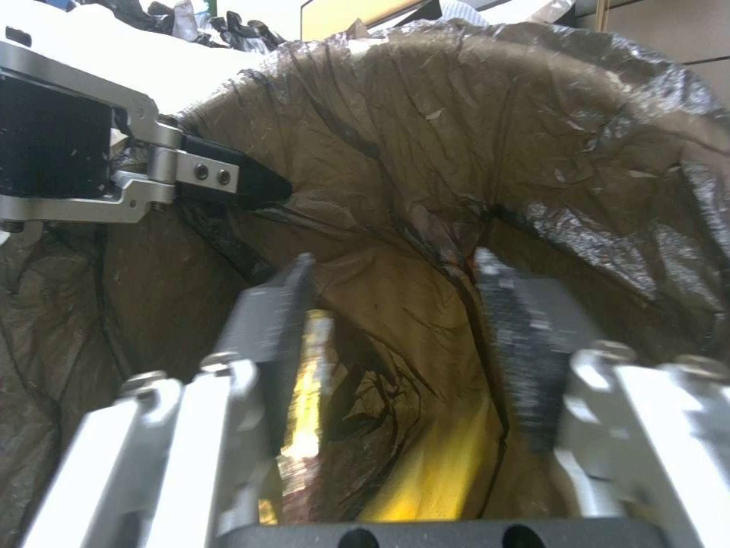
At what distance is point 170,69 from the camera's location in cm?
53.4
